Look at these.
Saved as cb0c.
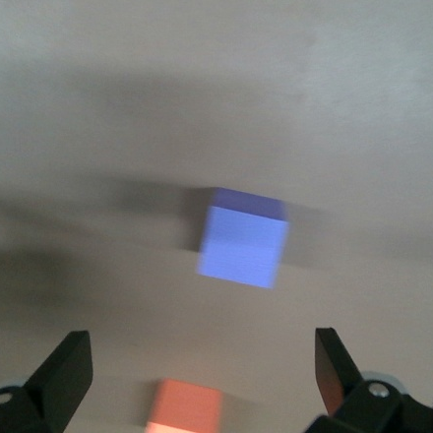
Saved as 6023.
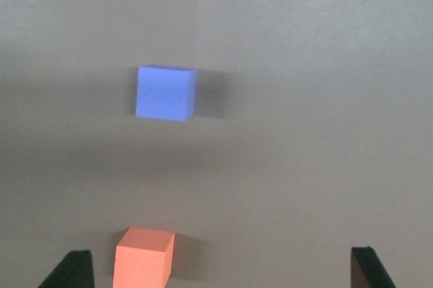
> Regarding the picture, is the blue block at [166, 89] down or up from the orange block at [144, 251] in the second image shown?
Up
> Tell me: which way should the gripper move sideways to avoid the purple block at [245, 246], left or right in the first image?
Left
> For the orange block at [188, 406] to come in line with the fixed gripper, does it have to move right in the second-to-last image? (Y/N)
Y
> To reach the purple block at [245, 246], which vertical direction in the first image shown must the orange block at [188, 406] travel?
Up
